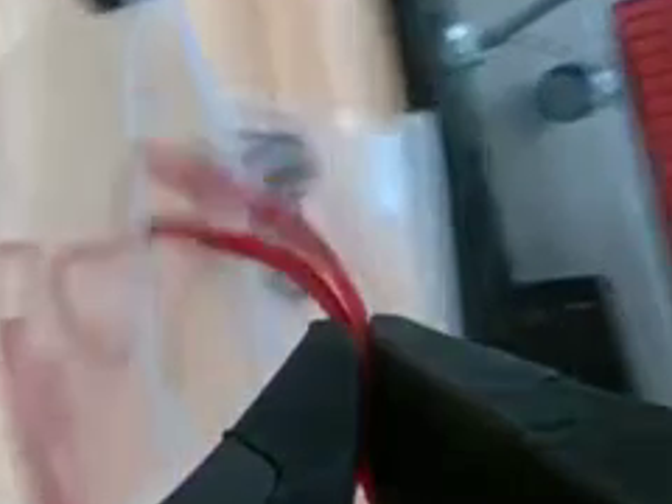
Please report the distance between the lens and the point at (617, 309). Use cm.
85.2 centimetres
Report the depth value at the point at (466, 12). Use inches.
73.1 inches
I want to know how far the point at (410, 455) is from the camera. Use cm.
9.1 centimetres
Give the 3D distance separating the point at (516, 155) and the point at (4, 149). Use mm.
1519 millimetres
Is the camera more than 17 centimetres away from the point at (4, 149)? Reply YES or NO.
YES
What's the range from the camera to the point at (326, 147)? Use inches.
18.6 inches
